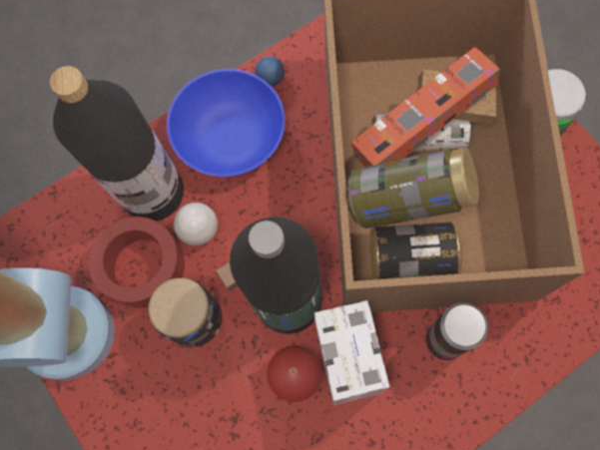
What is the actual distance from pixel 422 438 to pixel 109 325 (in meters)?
0.42

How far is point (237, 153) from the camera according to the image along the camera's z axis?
3.101ft

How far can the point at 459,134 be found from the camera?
2.913 ft

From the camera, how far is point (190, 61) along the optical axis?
178.6 centimetres

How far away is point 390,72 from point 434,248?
0.986ft

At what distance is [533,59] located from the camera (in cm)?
80.3

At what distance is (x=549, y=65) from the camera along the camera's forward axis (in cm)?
173.6

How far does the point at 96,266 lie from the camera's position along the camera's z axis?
86.1 cm

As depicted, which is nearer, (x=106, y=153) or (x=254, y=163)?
(x=106, y=153)

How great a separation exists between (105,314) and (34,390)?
82.7cm

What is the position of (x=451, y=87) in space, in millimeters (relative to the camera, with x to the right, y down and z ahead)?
(188, -171, 813)

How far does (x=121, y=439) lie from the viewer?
0.84 meters

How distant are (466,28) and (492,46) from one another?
69 millimetres

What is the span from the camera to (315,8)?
1817 mm

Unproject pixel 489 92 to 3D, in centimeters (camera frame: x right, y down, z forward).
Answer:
(25.2, -17.7, 87.0)

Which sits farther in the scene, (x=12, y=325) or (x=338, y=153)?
(x=338, y=153)

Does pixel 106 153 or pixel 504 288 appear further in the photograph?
pixel 504 288
